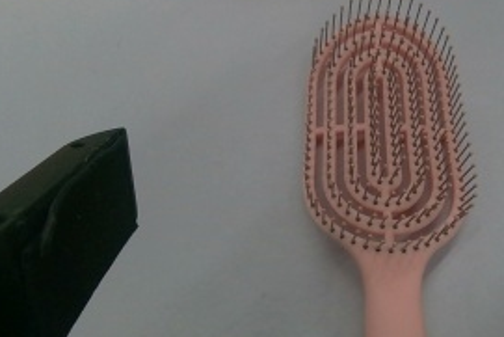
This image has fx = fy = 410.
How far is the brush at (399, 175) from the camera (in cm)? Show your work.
Physical size ~ 8.0 cm
Endpoints: (305, 175), (475, 175)
Apparent size = 475 - 305 = 170 px
Depth = focal length * physical size / apparent size = 410 * 8.0 / 170 = 19.3 cm
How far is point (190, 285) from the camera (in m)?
0.18
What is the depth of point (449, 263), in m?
0.17
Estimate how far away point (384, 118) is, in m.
0.20
